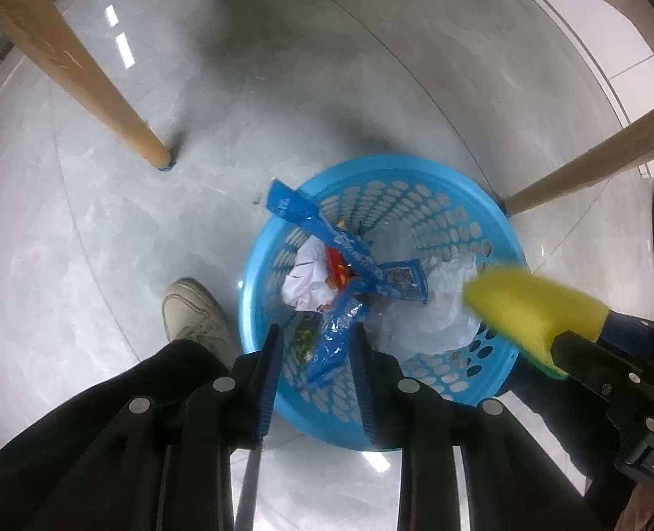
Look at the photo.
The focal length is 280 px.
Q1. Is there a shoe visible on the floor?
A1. Yes, a light-coloured shoe is visible on the floor.

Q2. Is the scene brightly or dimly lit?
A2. Brightly

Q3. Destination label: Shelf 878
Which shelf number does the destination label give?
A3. The label gives shelf 878.

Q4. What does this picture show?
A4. A top-down view of a blue perforated basket holding crumpled wrappers and clear plastic on a grey tiled floor, with black gripper jaws in front, wooden legs nearby and a person's shoe to the left.

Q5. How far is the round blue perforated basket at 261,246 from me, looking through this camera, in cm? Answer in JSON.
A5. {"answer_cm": 20.4}

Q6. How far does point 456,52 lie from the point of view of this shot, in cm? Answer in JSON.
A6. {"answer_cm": 43.2}

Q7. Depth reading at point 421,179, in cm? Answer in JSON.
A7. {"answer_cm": 22.1}

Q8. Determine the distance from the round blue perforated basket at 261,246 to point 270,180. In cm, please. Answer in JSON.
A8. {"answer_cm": 25.7}

